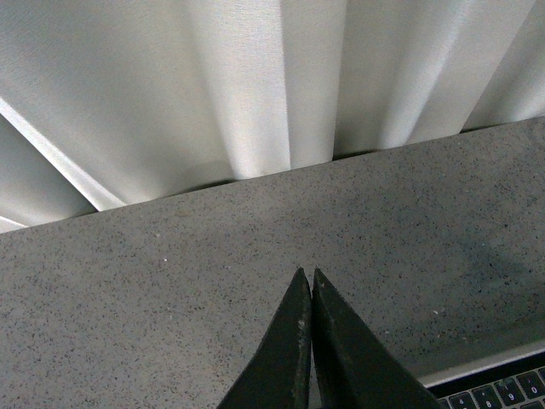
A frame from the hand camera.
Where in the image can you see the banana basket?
Banana basket not found
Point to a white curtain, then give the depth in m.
[256, 85], 0.266 m
